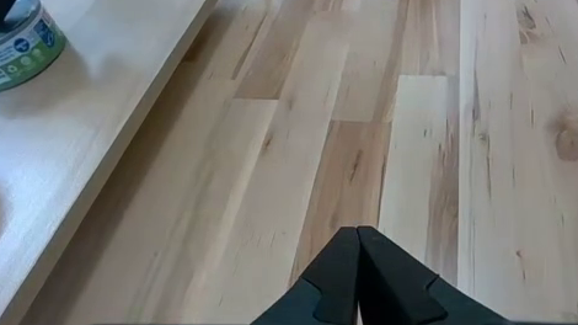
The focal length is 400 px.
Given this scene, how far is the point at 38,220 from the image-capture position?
0.22 m

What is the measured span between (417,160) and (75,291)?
0.22m

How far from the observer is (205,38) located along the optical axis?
1.254 feet

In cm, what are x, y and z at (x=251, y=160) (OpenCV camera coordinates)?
(-2.5, -0.1, 27.5)

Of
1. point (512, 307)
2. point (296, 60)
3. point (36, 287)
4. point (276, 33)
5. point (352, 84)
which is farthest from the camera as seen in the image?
point (276, 33)

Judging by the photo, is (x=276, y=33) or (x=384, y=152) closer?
(x=384, y=152)

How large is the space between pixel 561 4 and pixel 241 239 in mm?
312

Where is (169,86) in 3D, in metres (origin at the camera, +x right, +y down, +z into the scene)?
(-0.100, -0.063, 0.347)

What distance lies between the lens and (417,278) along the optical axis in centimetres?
7.1

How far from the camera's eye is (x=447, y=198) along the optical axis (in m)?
0.22

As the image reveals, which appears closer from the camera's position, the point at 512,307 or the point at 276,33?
the point at 512,307

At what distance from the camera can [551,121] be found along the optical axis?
0.789 ft

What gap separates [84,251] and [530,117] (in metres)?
0.30

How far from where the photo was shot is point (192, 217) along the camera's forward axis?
0.840 ft

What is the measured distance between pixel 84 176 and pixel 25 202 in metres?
0.03

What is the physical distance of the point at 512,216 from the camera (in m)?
0.21

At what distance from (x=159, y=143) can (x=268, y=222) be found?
116 millimetres

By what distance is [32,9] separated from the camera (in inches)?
12.09

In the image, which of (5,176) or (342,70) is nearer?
(5,176)

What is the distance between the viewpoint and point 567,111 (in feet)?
0.80

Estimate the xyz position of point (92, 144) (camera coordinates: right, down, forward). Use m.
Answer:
(-0.120, -0.011, 0.255)

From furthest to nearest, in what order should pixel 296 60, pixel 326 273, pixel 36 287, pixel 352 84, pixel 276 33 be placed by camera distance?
1. pixel 276 33
2. pixel 296 60
3. pixel 352 84
4. pixel 36 287
5. pixel 326 273

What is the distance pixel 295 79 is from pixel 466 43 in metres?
0.14
